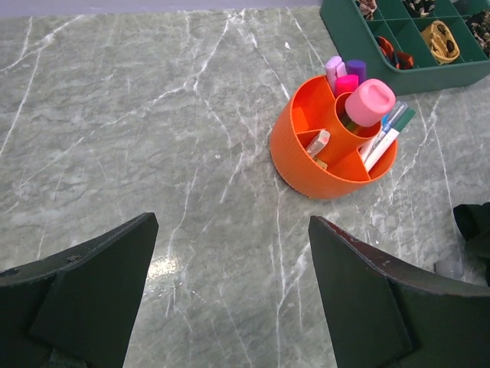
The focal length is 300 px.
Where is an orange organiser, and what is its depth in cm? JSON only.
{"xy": [311, 111], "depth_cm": 41.3}
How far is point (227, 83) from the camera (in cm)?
46.4
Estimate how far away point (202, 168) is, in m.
0.407
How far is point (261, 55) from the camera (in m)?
0.499
